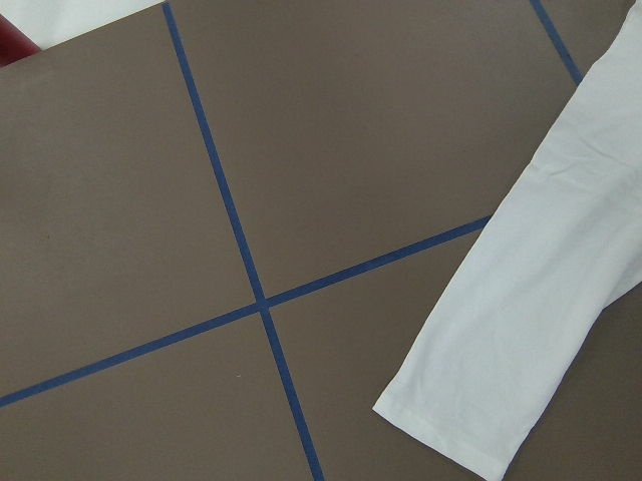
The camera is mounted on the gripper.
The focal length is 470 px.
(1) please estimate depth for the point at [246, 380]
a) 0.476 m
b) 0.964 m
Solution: a) 0.476 m
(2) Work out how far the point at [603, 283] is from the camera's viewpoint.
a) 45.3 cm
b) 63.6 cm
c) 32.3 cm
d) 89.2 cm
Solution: a) 45.3 cm
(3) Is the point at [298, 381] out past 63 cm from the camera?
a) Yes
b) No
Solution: b) No
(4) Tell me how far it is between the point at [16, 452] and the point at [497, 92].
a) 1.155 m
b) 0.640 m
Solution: b) 0.640 m
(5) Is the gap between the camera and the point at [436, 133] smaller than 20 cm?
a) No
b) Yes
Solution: a) No
